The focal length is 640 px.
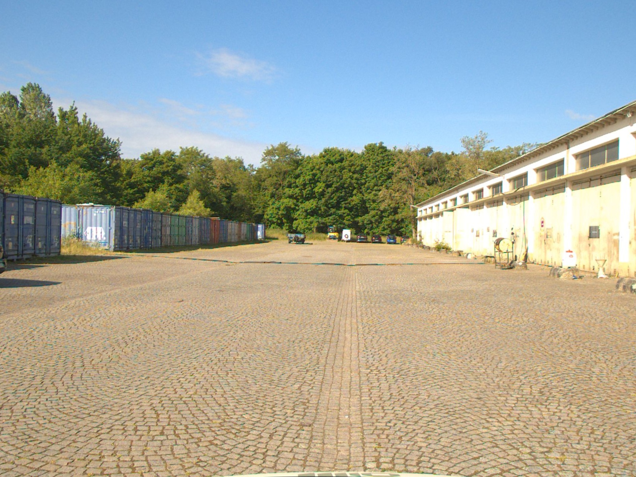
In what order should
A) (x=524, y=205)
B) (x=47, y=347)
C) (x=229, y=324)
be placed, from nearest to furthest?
(x=47, y=347) → (x=229, y=324) → (x=524, y=205)

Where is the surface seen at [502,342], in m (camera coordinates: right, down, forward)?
(2.62, 1.40, 9.15)

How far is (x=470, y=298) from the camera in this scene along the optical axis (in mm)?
15390

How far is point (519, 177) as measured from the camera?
1481 inches

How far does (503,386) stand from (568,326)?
15.5ft

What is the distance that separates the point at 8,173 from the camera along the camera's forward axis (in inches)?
2672

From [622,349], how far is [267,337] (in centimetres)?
478

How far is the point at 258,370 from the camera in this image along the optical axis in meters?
7.15

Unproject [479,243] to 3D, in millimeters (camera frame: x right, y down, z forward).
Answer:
(12230, 401, 48583)

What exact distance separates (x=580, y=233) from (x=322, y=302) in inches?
667

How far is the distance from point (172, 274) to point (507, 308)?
13301 millimetres

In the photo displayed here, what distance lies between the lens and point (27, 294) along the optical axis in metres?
14.3

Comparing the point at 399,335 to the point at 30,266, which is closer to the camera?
the point at 399,335

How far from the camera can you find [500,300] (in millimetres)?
14753

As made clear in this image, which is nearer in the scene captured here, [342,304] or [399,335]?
[399,335]

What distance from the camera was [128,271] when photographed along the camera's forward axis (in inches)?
918

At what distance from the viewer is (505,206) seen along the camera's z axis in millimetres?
40353

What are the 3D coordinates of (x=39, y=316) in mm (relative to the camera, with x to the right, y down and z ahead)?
(-4715, 1264, 10859)

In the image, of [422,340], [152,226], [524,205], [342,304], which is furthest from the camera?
[152,226]

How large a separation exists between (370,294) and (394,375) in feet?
31.6

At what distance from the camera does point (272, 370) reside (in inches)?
280

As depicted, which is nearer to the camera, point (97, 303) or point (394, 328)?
point (394, 328)

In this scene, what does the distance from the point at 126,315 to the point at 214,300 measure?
2.80 metres
